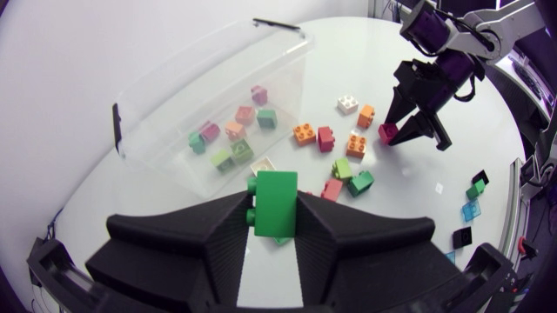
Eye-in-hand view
distance from camera to the green brick near (276, 199): 9.5 centimetres
